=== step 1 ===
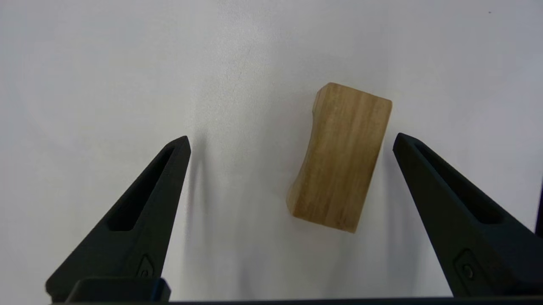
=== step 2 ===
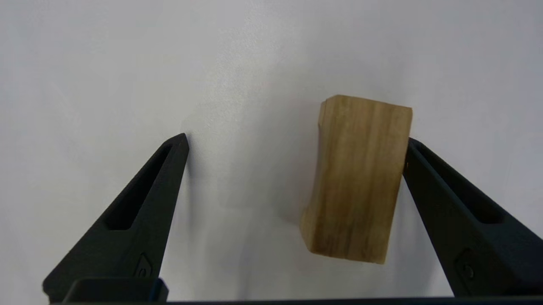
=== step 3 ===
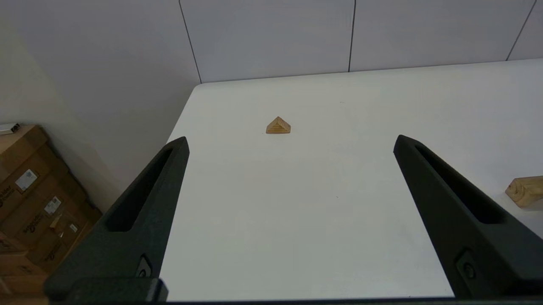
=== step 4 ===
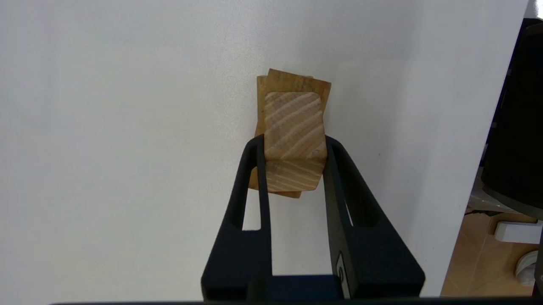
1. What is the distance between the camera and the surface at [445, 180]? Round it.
about 17 cm
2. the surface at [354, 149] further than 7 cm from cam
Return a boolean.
true
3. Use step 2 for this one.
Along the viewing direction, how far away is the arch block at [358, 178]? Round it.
about 10 cm
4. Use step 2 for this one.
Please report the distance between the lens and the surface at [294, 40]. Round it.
about 11 cm
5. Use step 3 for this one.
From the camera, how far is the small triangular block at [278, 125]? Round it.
about 54 cm
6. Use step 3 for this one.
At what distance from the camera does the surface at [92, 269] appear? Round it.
about 6 cm
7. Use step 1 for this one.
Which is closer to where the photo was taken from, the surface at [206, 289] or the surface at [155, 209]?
the surface at [155, 209]
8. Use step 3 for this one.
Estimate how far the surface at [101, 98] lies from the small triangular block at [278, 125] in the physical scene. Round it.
about 59 cm
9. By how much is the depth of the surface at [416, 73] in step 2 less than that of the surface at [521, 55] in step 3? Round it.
58 cm
